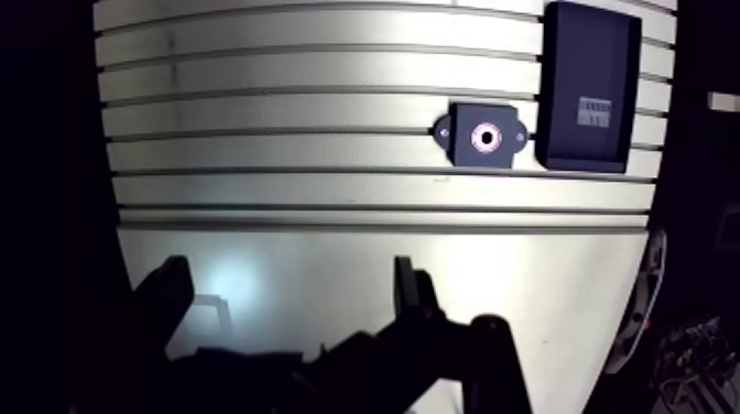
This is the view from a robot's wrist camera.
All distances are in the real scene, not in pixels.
- point 385,85 → point 592,230 length: 14.0 inches
- point 267,244 z distance from camera: 21.5 inches
- point 210,303 camera range: 23.1 inches
- range to point 385,85: 18.9 inches
